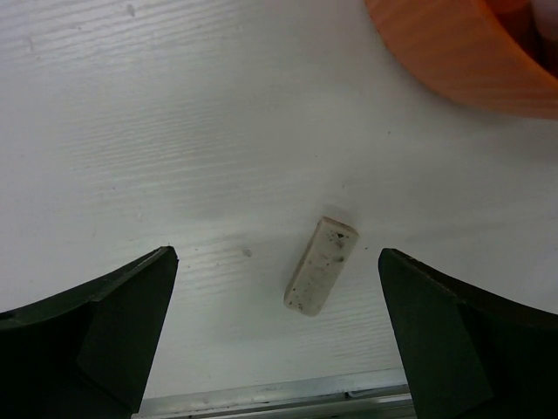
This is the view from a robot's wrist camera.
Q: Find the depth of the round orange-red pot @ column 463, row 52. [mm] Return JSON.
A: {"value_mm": 94}
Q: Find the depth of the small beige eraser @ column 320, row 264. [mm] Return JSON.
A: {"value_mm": 176}
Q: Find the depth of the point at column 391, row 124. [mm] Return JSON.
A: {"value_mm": 166}
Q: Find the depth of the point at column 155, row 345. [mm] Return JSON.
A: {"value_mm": 129}
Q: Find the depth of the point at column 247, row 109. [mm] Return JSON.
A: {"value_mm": 165}
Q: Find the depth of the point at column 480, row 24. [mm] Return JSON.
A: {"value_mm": 79}
